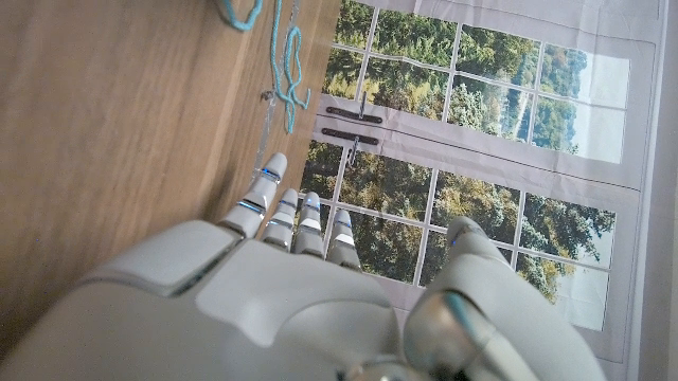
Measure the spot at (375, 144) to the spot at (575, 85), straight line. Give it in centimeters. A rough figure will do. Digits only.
48
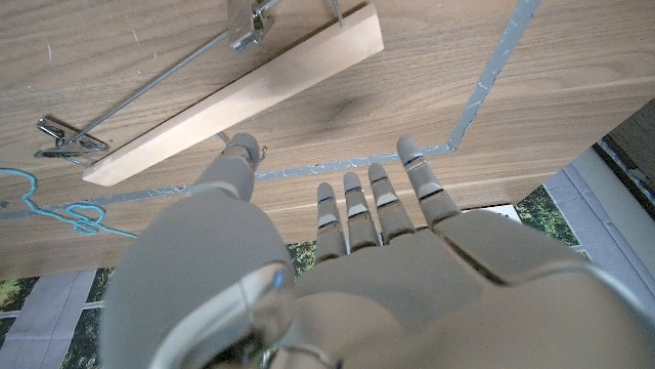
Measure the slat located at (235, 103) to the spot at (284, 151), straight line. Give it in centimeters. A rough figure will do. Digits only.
9
